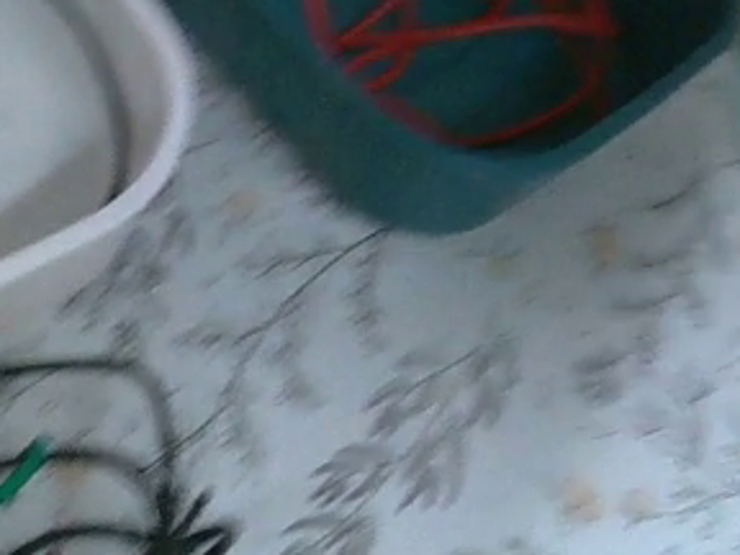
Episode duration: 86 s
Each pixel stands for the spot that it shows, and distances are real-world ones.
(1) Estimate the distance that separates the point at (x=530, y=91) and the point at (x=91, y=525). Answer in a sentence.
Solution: The point at (x=91, y=525) lies at a distance from the point at (x=530, y=91) of about 8.5 in.
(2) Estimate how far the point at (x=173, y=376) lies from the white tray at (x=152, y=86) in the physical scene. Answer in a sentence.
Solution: The Euclidean distance from the white tray at (x=152, y=86) to the point at (x=173, y=376) measures 3.3 in.
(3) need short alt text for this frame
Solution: Containers and cable on leaf-patterned surface
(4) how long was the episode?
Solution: 86 seconds
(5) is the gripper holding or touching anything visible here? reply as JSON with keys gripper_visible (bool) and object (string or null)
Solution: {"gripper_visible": false, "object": null}
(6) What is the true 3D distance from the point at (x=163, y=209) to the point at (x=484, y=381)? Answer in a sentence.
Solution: The distance of the point at (x=163, y=209) from the point at (x=484, y=381) is about 4.4 in.
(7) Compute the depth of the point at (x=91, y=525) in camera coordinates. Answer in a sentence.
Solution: Measured from the camera, the point at (x=91, y=525) is 10.5 in away.
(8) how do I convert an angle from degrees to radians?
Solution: Multiply the degrees by pi and divide by 180.
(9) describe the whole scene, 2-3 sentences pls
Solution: A pale surface with a grey leaf and branch print fills most of the view, with a white container at the upper left and a teal one at the top. The teal container has a red cord-like strand inside. Looped black cable lies at the lower left near a small green piece, and the image is somewhat blurry.
